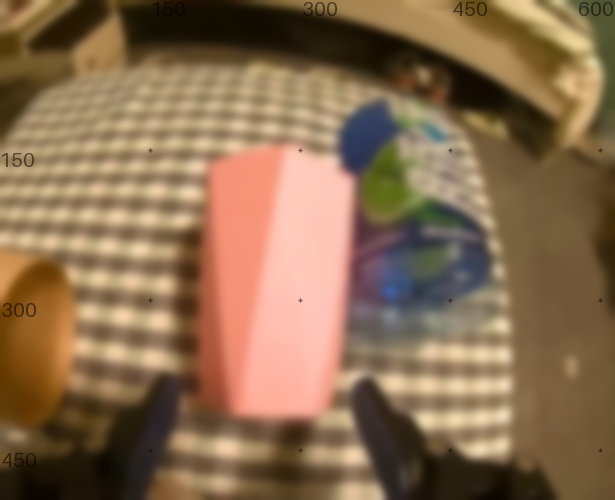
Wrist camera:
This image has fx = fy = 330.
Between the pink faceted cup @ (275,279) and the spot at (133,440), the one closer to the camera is the spot at (133,440).
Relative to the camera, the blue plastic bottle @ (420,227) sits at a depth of 11.5 centimeters.
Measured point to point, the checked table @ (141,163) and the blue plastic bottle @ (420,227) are 16.3 centimeters apart.
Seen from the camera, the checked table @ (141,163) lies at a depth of 17.9 centimeters.
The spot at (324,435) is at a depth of 13.4 centimeters.
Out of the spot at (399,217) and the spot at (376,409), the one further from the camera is the spot at (399,217).
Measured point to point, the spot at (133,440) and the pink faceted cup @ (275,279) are 6.6 centimeters apart.
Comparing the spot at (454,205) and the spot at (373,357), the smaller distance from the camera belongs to the spot at (454,205).
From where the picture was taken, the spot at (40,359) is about 10.1 centimeters away.
